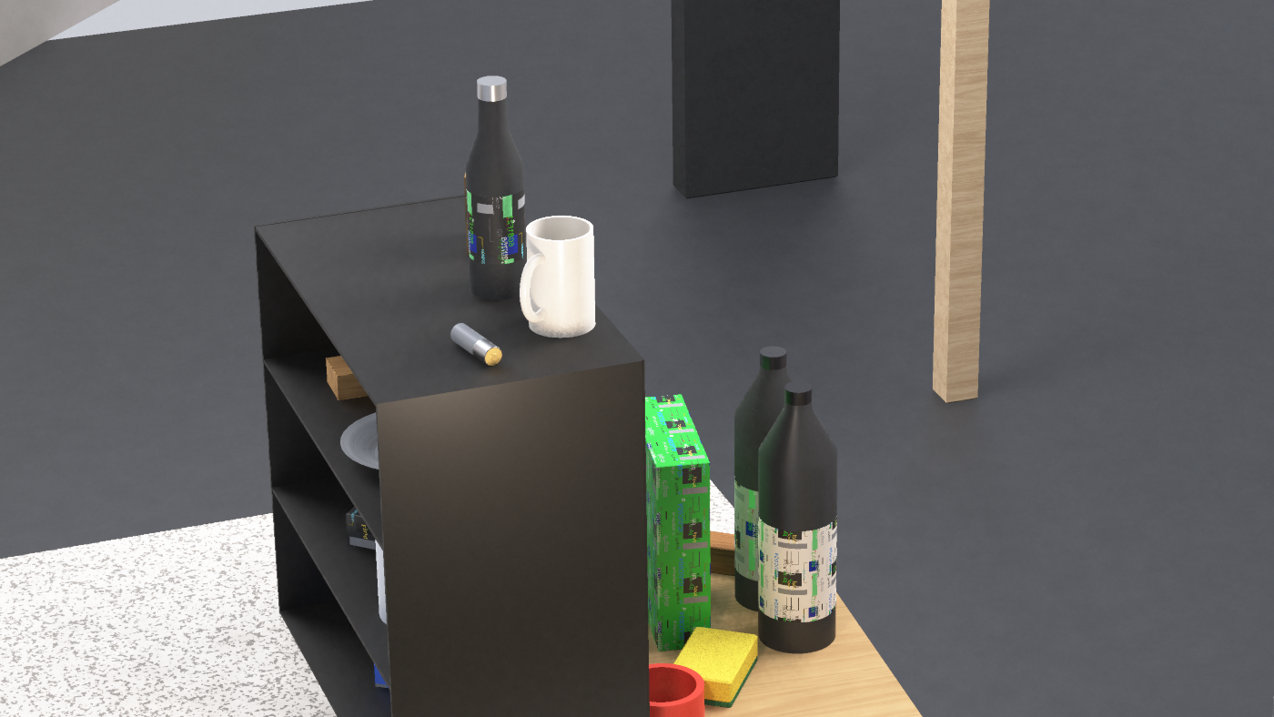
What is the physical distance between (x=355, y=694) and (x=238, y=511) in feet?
6.946

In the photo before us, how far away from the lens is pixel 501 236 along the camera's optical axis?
11.652 feet

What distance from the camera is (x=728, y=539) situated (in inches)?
159.55

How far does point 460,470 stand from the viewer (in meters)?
3.414

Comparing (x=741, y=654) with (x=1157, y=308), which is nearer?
(x=741, y=654)

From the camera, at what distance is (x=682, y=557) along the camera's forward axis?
12.590ft

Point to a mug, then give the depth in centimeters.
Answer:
(559, 277), 346.3 centimeters

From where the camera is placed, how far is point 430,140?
7.475 metres

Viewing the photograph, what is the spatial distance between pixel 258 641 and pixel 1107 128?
3.937 m

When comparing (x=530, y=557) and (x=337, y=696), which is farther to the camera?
(x=337, y=696)

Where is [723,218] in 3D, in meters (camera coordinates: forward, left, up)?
(7.044, -0.178, 0.286)

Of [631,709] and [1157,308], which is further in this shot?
[1157,308]

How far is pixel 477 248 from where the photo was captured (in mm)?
3565

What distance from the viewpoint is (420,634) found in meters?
3.473

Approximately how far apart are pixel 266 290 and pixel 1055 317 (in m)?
3.017

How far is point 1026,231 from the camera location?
22.834ft

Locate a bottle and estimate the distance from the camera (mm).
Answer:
(797, 529), 3808 mm

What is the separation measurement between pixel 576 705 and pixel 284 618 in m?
0.519

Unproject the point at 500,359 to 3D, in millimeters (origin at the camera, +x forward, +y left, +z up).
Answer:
(3432, 137, -1)
